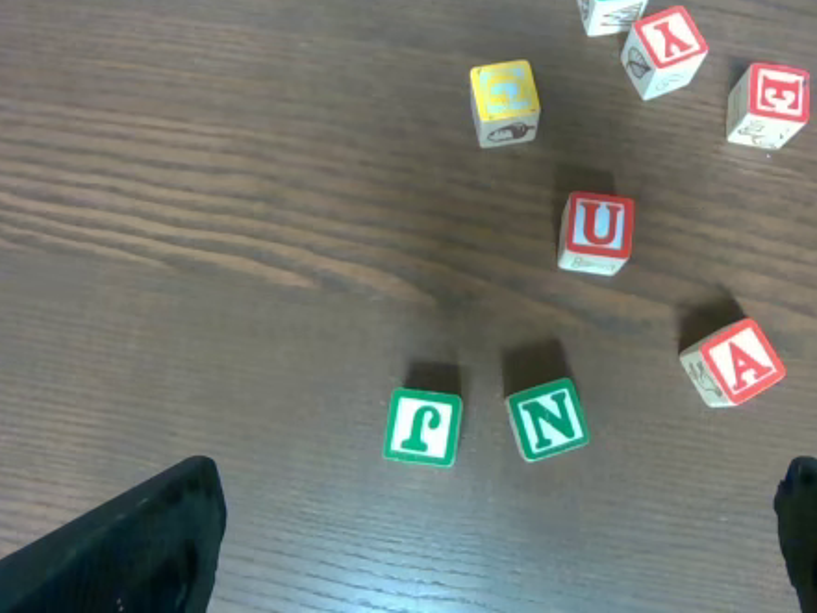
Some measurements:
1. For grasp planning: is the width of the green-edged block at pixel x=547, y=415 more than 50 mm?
No.
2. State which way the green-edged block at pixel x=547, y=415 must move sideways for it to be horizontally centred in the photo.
Left.
